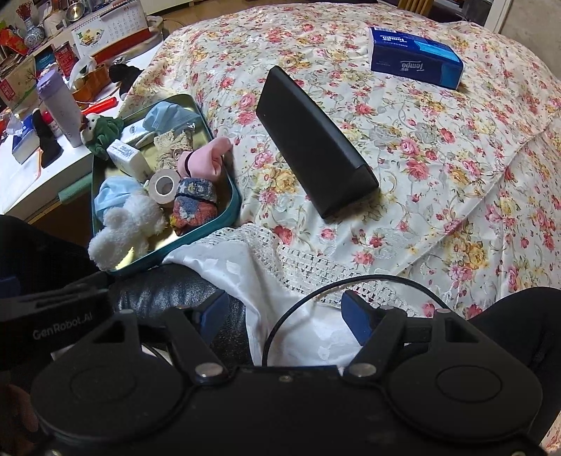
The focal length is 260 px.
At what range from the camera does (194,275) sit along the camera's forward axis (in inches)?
9.48

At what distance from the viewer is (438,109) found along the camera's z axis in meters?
0.29

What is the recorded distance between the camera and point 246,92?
325 millimetres

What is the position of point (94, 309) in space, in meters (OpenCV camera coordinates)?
(-0.102, 0.041, 0.106)

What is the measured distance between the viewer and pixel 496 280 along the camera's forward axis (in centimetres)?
19.3

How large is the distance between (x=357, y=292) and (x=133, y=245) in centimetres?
25.2

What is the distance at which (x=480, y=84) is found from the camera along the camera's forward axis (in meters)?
0.35

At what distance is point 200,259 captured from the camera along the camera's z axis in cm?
21.4

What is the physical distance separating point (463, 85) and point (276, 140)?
0.37m

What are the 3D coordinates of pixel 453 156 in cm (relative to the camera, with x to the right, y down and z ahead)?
(19.1, -8.6, 25.1)

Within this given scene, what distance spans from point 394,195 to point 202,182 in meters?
0.20

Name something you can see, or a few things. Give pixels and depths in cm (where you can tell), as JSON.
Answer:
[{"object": "floral bedspread", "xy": [420, 147], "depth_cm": 25.9}, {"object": "looping black cable", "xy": [297, 305]}, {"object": "blue tissue pack", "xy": [413, 58], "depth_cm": 30.0}, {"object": "matte black wedge-shaped case", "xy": [312, 140], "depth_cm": 22.2}]

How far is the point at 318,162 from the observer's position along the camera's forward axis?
0.22 metres

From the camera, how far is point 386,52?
12.10 inches

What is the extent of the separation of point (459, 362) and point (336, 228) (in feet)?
0.63

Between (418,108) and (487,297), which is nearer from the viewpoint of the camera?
(487,297)

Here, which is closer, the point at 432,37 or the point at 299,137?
the point at 299,137

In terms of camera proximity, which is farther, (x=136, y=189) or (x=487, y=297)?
(x=136, y=189)
